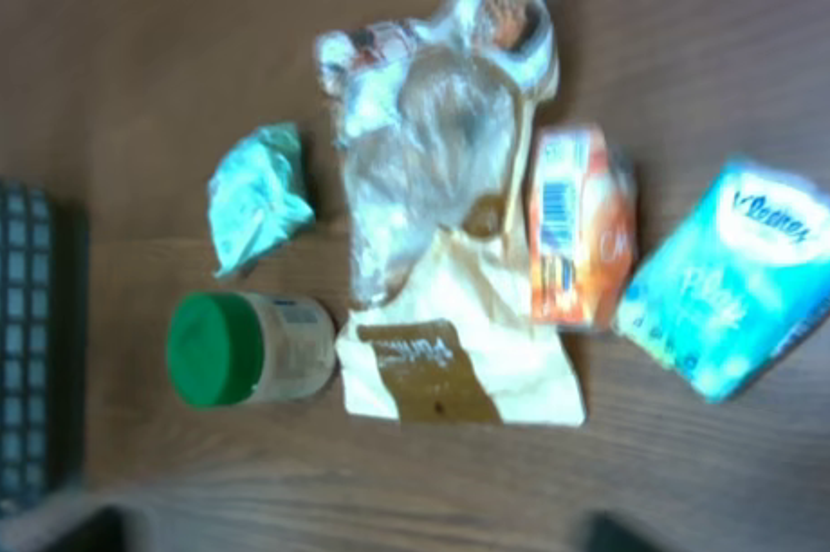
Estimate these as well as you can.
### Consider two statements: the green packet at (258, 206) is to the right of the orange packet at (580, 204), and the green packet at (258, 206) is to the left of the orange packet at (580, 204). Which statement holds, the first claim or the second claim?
the second claim

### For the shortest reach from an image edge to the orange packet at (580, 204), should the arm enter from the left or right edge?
right

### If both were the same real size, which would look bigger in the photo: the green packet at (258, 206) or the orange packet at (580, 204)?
the orange packet

